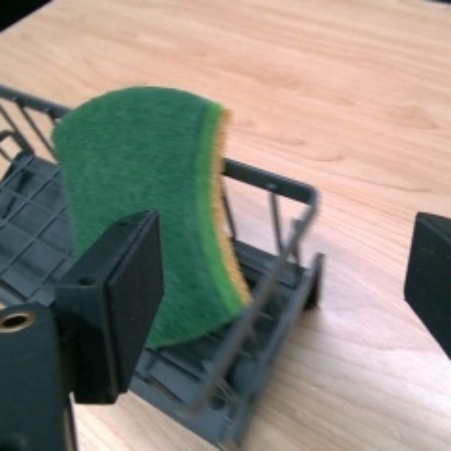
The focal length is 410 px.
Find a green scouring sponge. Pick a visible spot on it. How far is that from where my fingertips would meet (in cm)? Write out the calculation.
Where the fingertips would meet: pixel (283, 249), depth ~ 11.2 cm
Green scouring sponge: pixel (139, 139), depth ~ 14.6 cm
Forward = object depth - fingertip depth = 14.6 - 11.2 = 3.4 cm
Right of the fingertips ~ -4.9 cm
Down from the fingertips ~ -3.7 cm
Straight-line distance = sqrt(forward**2 + right**2 + down**2) = sqrt(3.4**2 + (-4.9)**2 + (-3.7)**2) = 7.0 cm
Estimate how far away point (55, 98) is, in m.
0.391
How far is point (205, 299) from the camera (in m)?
0.148
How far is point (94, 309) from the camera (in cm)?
6.7
